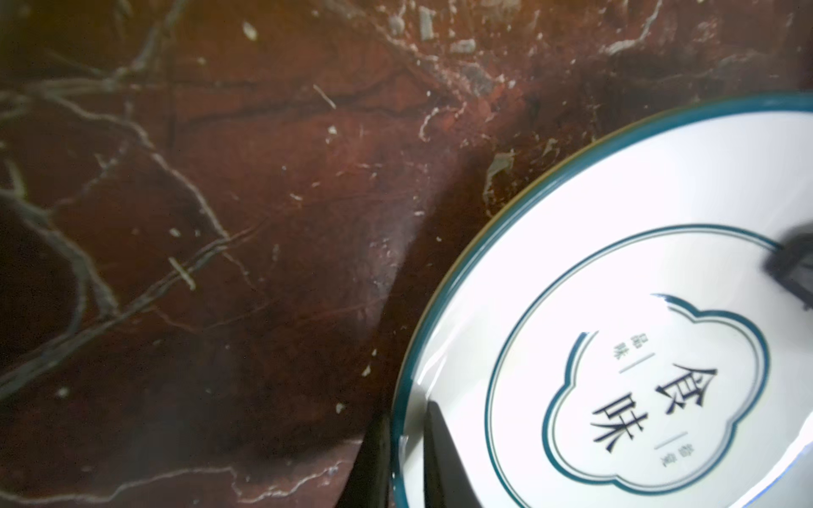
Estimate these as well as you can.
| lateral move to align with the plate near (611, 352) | Right by 3 in. |
